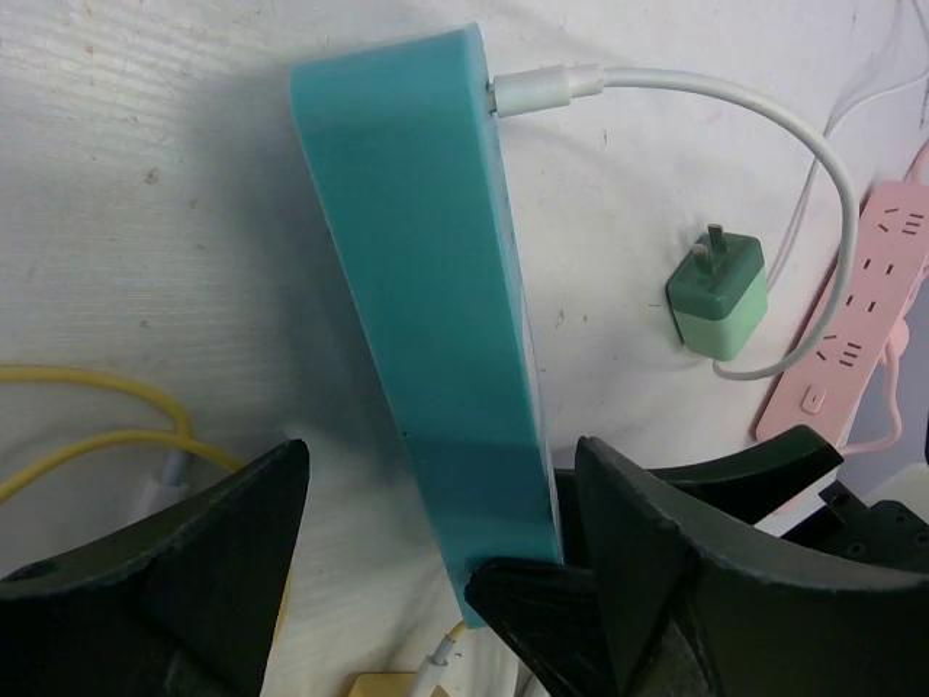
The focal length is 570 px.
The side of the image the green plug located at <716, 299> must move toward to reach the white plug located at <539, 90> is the left.
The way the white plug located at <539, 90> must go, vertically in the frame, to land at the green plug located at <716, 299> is down.
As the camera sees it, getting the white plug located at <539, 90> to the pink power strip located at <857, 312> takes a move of 23 cm to the right, 3 cm down and 24 cm forward.
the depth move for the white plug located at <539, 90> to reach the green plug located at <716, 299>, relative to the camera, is farther
